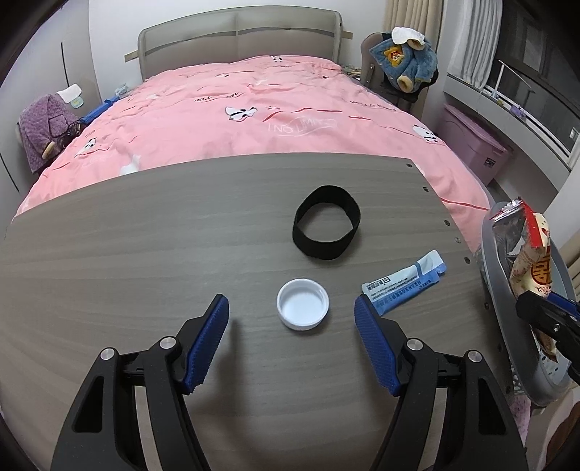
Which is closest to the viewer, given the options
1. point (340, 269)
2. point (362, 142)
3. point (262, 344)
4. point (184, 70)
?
point (262, 344)

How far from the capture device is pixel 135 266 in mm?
146

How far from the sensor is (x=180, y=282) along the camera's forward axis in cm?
14.2

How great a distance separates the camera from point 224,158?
22.9 centimetres

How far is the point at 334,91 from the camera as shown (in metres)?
0.719

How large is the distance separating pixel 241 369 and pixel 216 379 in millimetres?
17

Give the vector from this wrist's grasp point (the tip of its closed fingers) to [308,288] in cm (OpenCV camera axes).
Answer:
(1.1, -1.0, 0.5)

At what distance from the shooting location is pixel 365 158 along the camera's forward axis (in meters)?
0.243

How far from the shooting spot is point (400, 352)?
72 mm

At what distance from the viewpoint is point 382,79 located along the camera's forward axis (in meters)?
1.105

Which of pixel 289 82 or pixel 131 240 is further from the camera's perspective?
pixel 289 82

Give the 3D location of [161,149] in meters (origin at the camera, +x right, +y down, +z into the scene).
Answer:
(-0.260, -0.197, 0.361)

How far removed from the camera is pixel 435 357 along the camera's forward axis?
64 mm

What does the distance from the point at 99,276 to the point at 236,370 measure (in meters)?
0.143

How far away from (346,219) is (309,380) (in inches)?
5.02

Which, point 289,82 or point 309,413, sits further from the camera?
point 289,82

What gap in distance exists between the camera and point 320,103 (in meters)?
0.450

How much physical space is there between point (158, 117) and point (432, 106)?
2254mm

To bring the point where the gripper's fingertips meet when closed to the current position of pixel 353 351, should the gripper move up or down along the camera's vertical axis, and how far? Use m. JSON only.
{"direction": "down", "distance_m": 0.028}

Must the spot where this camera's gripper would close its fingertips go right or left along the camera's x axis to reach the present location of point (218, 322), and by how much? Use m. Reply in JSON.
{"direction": "left", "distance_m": 0.035}

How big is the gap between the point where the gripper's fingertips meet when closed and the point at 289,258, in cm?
3.9

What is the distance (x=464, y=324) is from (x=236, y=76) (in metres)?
1.268

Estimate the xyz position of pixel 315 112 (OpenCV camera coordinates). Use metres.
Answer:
(0.053, -0.295, 0.422)

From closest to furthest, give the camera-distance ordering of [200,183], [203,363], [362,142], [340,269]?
[203,363] → [340,269] → [200,183] → [362,142]

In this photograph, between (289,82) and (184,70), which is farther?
(184,70)

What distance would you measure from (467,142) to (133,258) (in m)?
2.047

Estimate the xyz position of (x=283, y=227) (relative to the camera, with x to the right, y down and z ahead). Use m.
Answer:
(-0.006, -0.016, 0.175)
